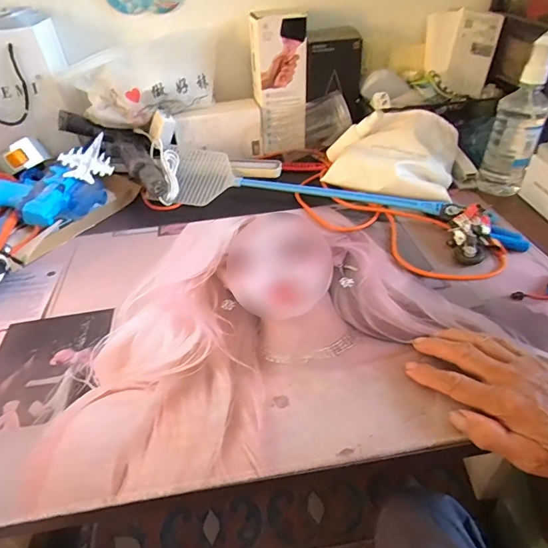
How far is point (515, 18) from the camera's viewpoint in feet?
2.464

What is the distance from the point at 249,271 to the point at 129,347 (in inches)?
6.79

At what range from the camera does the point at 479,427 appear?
1.099 feet

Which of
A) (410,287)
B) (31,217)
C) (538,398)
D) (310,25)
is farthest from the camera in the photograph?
(310,25)

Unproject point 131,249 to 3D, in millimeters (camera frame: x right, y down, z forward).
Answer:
(-203, -35, 578)

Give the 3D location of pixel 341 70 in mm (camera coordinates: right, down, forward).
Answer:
(122, -370, 743)

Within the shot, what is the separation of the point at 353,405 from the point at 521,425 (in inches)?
5.19

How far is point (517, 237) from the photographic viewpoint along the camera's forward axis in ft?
1.782

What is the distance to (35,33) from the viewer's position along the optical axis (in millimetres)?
647

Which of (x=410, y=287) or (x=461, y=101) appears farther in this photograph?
(x=461, y=101)

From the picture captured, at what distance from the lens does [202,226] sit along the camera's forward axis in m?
0.618

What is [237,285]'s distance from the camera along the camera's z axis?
510 mm

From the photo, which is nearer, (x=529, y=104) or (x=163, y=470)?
(x=163, y=470)

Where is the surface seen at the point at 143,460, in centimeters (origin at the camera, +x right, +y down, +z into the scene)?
(-10.9, 15.6, 34.1)

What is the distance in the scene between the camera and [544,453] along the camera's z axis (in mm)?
313

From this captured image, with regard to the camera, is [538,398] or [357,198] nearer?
[538,398]

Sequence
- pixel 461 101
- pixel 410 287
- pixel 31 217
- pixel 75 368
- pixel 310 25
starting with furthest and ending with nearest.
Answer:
pixel 310 25 → pixel 461 101 → pixel 31 217 → pixel 410 287 → pixel 75 368

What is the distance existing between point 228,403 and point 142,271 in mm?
236

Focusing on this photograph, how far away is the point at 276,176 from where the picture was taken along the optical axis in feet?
2.311

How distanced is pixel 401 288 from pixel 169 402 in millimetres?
292

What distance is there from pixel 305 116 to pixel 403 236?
36.6 cm

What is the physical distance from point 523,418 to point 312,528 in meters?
0.855

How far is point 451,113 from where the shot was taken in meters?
0.759
